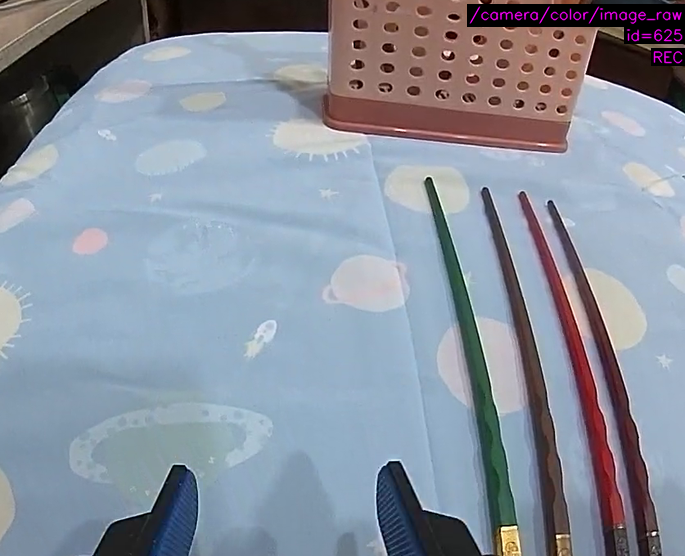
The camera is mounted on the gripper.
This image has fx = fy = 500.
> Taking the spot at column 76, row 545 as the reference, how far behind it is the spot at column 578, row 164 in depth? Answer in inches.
8.1 inches.
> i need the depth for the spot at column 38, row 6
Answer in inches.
16.1 inches.
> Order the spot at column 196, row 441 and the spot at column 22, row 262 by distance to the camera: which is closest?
The spot at column 196, row 441.
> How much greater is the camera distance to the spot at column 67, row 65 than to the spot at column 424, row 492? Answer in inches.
18.2 inches.
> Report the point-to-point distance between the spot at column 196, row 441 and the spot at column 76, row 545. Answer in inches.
2.3 inches.
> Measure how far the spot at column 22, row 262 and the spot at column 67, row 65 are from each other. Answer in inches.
22.0 inches.
